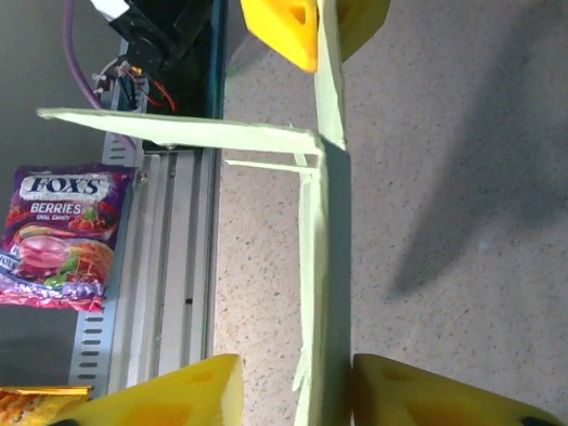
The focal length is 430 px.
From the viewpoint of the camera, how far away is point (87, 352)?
42.7 cm

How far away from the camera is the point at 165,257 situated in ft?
1.505

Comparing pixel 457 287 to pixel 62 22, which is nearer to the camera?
pixel 457 287

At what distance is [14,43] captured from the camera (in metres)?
0.568

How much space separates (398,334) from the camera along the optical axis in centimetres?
41.9

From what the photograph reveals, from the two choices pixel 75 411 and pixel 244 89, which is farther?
pixel 244 89

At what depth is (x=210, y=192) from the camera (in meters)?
0.483

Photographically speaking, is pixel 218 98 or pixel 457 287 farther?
pixel 218 98

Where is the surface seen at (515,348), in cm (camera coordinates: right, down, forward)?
(22.7, 13.3, 40.9)

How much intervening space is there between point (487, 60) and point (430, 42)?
73 millimetres

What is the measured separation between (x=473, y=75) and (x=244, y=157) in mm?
301

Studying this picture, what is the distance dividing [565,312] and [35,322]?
1.778 ft

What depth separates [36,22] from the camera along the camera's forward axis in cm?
57.9

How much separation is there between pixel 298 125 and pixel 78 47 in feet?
1.046

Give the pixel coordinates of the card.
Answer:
(321, 310)

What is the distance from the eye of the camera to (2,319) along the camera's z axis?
17.38 inches

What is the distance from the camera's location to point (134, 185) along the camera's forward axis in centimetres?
48.7

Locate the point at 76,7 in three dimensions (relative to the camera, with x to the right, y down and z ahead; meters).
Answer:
(-0.289, -0.287, 0.591)
